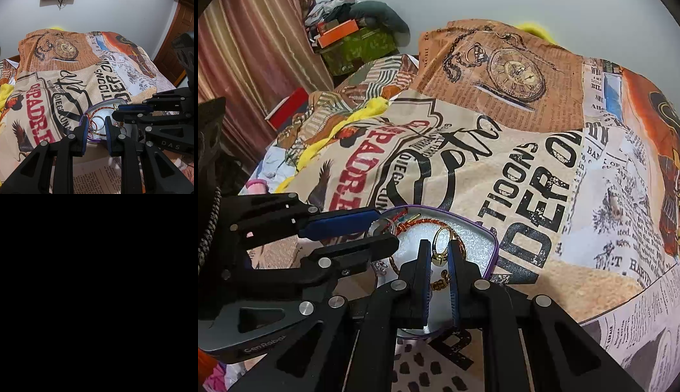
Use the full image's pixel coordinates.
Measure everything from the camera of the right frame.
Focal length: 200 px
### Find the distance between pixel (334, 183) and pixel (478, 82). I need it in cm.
29.9 centimetres

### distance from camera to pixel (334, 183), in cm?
21.0 centimetres

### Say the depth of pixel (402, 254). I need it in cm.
14.7 centimetres

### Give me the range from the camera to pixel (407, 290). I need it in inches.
3.0 inches

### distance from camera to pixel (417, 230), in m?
0.155 metres

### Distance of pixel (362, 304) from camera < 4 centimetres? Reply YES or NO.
NO

